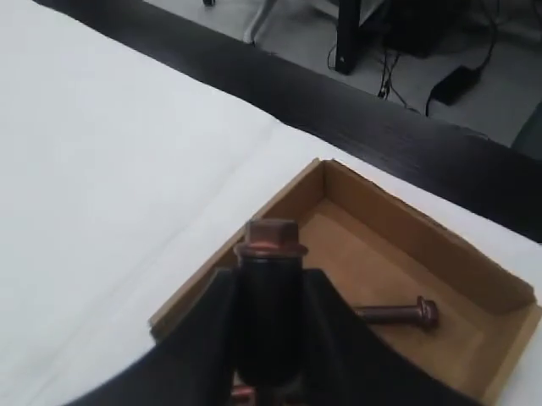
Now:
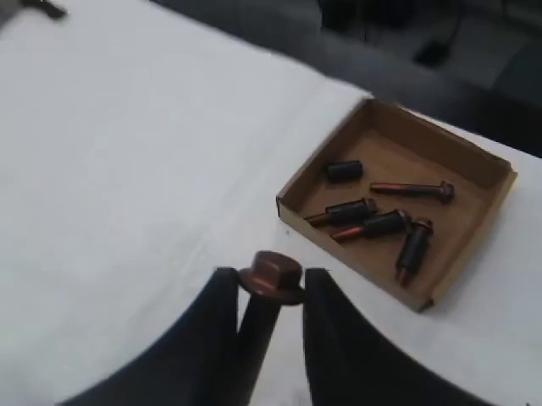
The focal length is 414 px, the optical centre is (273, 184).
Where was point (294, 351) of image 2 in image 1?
out of view
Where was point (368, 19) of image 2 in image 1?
[389, 41]
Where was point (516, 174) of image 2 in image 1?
[540, 310]
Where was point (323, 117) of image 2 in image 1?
[266, 180]
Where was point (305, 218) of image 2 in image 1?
hidden
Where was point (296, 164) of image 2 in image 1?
[214, 249]
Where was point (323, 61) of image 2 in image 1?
[279, 98]
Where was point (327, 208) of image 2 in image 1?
hidden
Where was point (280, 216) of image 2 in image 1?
hidden
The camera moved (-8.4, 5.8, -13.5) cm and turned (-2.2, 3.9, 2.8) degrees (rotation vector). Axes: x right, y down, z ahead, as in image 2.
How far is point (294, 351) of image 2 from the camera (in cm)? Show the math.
Same point in image 1: out of view, so can't triangulate
Depth: about 33.5 cm
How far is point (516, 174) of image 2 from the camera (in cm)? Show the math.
Same point in image 1: (540, 310)
Lens distortion: small
Without the rotation = (540, 310) rotated by (2.2, -3.9, -2.8) degrees = (504, 276)
Shift in y = 276 - 174 = 102 px
Pixels from centre = 276 - 184 = 92 px
Depth = (focal length * move down - pixels from centre * move ahead) / shift = (414 * 5.8 - 92 * (-13.5)) / 102 = (2401.2 - (-1242)) / 102 = 3643.2 / 102 = 35.7 cm
